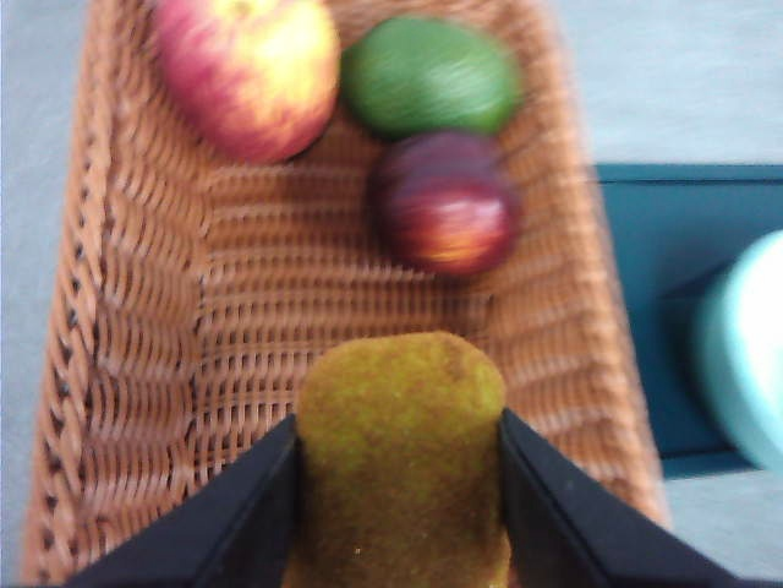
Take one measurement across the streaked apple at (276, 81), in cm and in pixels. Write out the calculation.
Real size ≈ 6.7 cm
Endpoints: (168, 81), (338, 81)
Apparent size = 338 − 168 = 170 px
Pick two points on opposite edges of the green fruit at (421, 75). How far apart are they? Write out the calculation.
Real size ≈ 7.9 cm
Endpoints: (342, 80), (519, 70)
Apparent size = √((519 − 342)² + (80 − 70)²) = 177 px
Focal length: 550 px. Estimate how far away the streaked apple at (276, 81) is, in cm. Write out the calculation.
Depth = focal length × real size ÷ apparent size = 550 × 6.7 ÷ 170 = 21.7 cm
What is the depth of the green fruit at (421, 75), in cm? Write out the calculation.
Depth = focal length × real size ÷ apparent size = 550 × 7.9 ÷ 177 = 24.5 cm
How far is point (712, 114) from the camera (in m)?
0.341
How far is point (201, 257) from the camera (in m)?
0.239
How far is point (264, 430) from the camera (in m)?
0.224
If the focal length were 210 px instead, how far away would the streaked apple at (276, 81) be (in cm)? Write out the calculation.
Depth = focal length × real size ÷ apparent size = 210 × 6.7 ÷ 170 = 8.3 cm
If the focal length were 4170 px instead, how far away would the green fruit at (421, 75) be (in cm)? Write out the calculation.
Depth = focal length × real size ÷ apparent size = 4170 × 7.9 ÷ 177 = 186.1 cm
